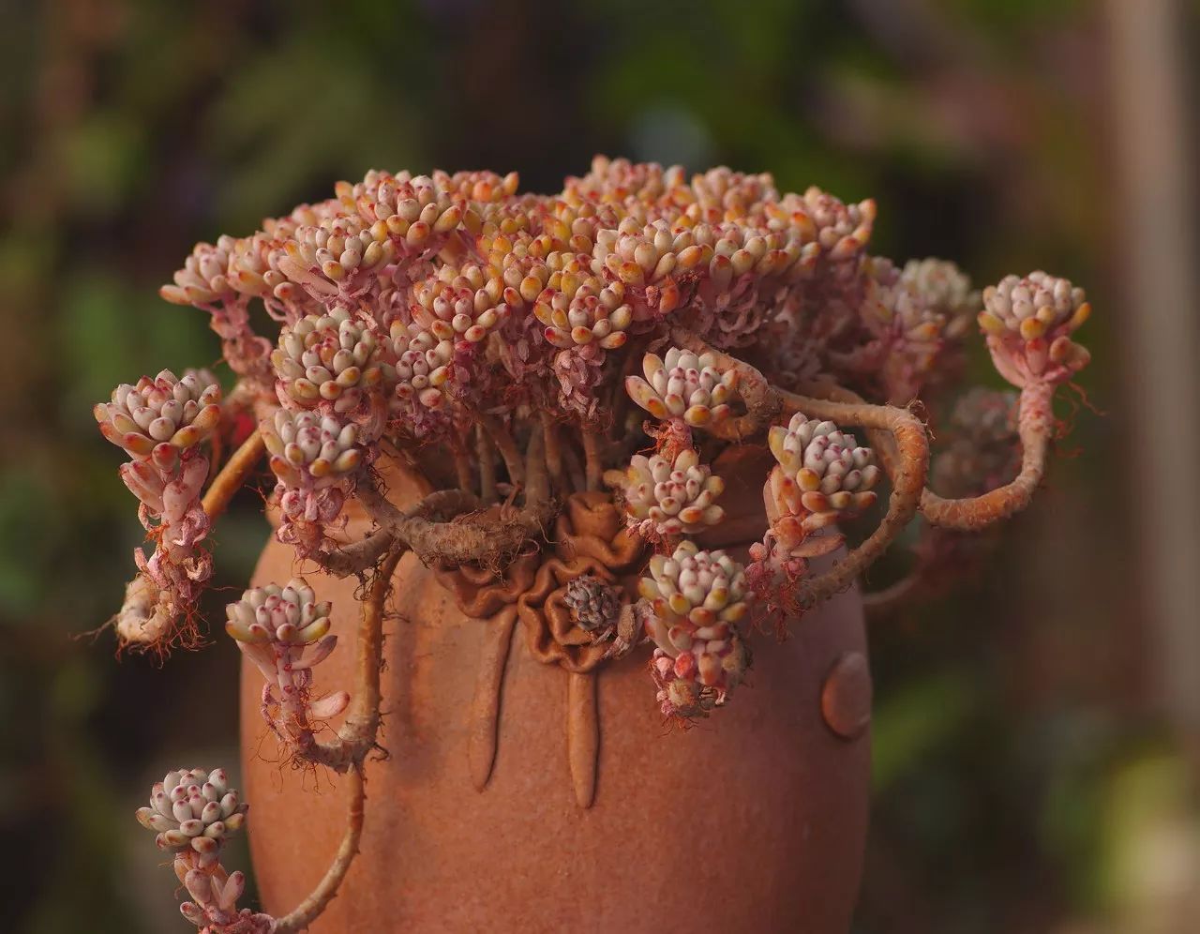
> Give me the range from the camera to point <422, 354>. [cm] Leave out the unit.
38.7
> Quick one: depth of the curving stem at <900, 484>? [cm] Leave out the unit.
39.8
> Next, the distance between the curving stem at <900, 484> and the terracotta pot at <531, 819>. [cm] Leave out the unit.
9.2
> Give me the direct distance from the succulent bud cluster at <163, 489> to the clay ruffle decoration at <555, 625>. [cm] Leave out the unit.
7.5
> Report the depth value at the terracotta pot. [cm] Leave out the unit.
40.9
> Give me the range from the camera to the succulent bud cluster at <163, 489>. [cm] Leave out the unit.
38.8
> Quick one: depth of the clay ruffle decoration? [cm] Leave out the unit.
40.8
